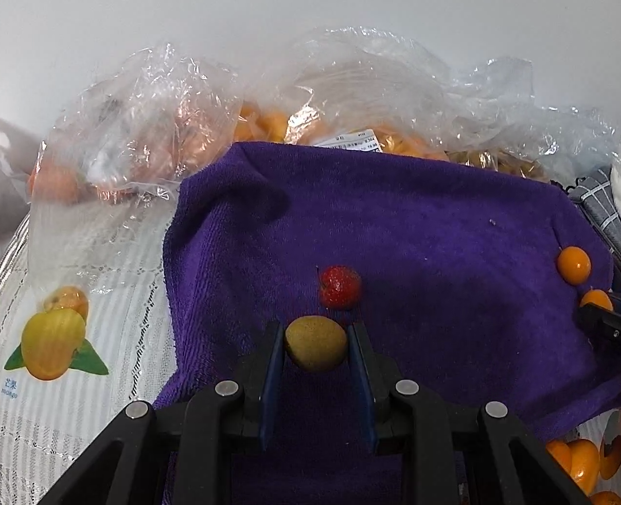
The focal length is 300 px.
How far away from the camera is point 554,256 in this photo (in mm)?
204

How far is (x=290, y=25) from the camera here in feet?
0.77

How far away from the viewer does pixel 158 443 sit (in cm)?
6.1

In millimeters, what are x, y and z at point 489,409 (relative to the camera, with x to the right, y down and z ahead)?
(49, 43, 62)

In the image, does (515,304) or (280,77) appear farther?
(280,77)

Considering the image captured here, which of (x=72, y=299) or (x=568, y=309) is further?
(x=568, y=309)

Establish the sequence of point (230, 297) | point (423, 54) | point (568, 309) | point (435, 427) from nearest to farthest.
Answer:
point (435, 427) → point (230, 297) → point (568, 309) → point (423, 54)

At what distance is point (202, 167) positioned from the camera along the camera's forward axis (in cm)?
19.5

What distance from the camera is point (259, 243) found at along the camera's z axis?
0.18 meters

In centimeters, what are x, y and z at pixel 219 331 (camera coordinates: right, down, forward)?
(-3.6, 3.1, 11.2)

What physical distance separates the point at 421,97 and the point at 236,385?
27.4cm

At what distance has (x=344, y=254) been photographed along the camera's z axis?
184 mm

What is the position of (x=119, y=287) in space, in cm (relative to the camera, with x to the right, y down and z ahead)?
(-11.7, 2.1, 15.5)

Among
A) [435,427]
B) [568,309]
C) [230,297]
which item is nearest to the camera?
[435,427]

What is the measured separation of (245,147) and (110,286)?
131 millimetres

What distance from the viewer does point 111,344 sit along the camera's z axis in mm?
130

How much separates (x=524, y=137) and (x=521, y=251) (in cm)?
12.4

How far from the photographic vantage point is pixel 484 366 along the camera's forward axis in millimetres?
135

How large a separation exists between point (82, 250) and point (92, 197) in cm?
5.2

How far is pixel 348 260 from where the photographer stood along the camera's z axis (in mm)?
181

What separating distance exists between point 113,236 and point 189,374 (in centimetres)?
14.5

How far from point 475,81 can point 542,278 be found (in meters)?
0.20

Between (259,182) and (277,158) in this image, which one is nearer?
(259,182)
